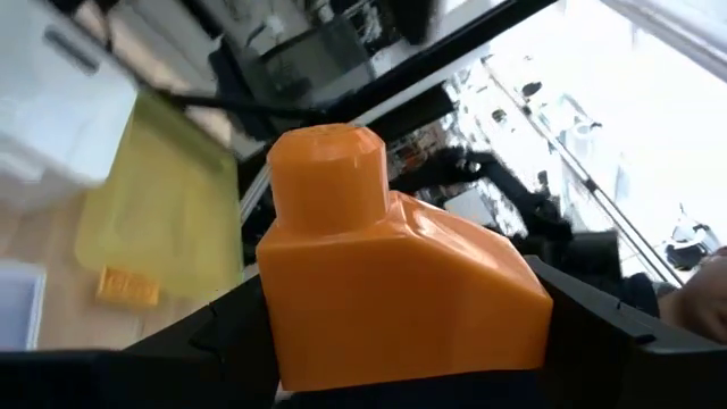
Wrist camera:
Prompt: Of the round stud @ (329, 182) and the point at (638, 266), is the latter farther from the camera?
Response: yes

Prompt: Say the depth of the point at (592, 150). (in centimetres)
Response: 375.1 centimetres

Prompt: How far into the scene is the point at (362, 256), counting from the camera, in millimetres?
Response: 74 millimetres

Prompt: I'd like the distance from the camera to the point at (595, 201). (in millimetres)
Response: 3683 millimetres

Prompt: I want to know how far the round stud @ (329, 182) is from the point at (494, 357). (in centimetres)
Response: 5.2 centimetres

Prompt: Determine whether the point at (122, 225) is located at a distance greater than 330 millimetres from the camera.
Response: yes

